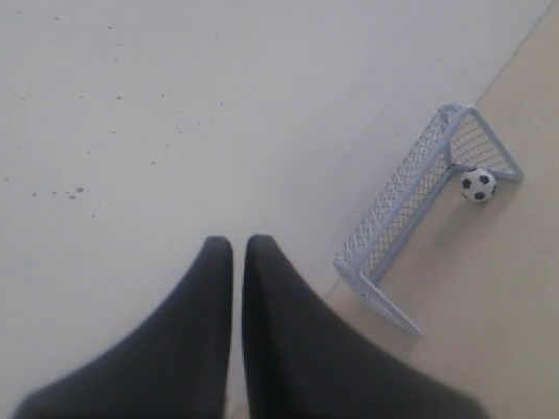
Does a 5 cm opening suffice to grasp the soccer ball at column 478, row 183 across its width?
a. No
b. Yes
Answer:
b
